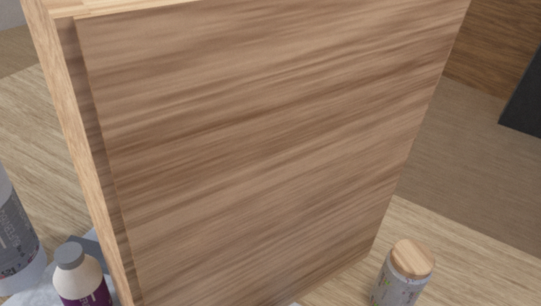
### Could you figure out which of the jar @ (401, 278) and the spot at pixel (305, 300) is farther away? Format: JSON
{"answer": "spot at pixel (305, 300)"}

### Could you estimate how far the bottle @ (82, 287) is from the camera? Measure in centimeters. Format: JSON
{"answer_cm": 47.5}

### I'm trying to figure out if the spot at pixel (299, 91) or the spot at pixel (380, 217) is closer to the camera. Which? Format: JSON
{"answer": "spot at pixel (299, 91)"}

### What's the difference between how far the spot at pixel (441, 108) is and how far the spot at pixel (18, 240) is from the camera? Measure in centimeters. Format: JSON
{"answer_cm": 215.5}

### From the camera, how far is the spot at pixel (525, 295)? Measure in centimeters. Format: JSON
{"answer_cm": 62.9}

### What is the depth value of the spot at pixel (161, 87)? Measure in centimeters. Format: JSON
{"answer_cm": 24.6}

